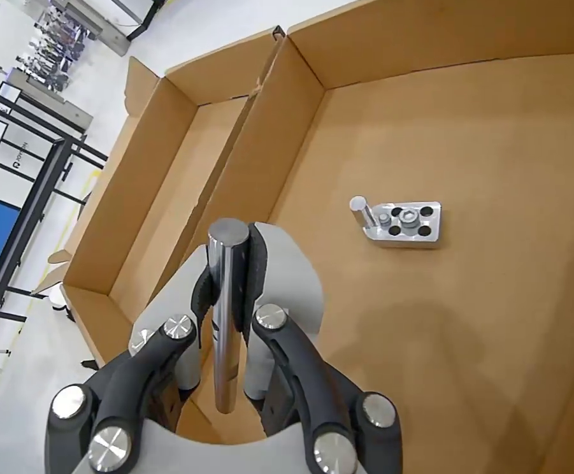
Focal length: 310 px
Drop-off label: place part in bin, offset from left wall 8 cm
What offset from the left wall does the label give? 8 cm
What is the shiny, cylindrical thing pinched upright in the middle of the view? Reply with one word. Rod
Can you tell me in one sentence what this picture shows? A gripper holds a shiny metal rod above an open cardboard box that has a small silver metal part lying in it, with another open box alongside.
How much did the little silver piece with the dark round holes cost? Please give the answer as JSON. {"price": null, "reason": "The photo doesn't show what it cost."}
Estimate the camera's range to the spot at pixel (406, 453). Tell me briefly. Maybe 6.1 in.
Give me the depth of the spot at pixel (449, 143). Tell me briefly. 8.1 in.
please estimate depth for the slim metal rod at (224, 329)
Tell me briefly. Roughly 4.5 in.
